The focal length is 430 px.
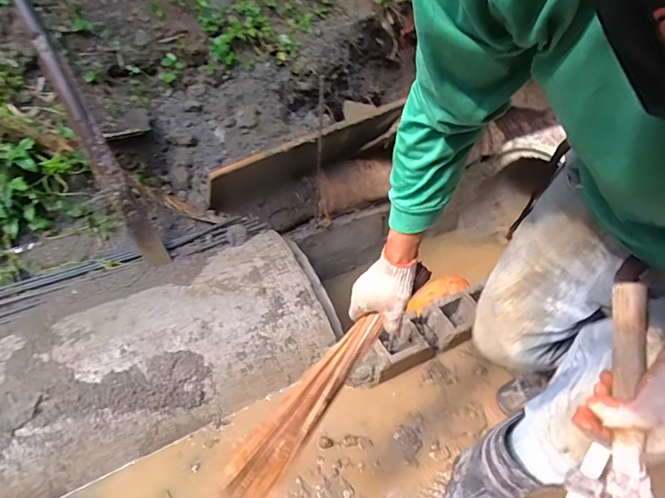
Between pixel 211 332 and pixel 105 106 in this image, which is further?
pixel 105 106

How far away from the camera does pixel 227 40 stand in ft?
5.203

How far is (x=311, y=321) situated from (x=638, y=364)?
85.5 cm

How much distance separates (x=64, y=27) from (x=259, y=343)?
4.179 feet

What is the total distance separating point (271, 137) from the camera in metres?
1.602

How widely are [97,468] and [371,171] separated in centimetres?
127.8

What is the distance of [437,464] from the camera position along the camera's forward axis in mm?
1053

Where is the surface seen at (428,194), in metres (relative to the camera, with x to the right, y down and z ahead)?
(0.121, -0.069, 0.547)

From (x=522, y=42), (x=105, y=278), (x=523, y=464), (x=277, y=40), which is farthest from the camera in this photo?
(x=277, y=40)

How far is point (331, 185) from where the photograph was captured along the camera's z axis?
1.683 meters

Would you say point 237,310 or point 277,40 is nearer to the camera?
point 237,310

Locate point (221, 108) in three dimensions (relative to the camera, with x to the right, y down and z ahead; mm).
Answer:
(-409, -517, 1599)

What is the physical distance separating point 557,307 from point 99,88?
156.5 centimetres

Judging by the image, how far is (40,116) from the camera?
1376mm

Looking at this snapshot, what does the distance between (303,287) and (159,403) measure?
19.05 inches

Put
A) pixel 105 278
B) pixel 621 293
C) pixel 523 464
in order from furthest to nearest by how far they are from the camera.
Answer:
pixel 105 278
pixel 523 464
pixel 621 293

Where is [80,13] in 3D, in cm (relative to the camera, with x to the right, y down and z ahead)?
(-88.8, -83.0, 151.7)

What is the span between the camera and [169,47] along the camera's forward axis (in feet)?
5.232

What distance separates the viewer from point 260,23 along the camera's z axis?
1.581 meters

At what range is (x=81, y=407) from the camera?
41.12 inches

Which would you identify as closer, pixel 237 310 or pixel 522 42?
pixel 522 42

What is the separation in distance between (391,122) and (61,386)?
1372 mm

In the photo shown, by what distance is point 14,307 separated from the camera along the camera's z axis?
48.47 inches
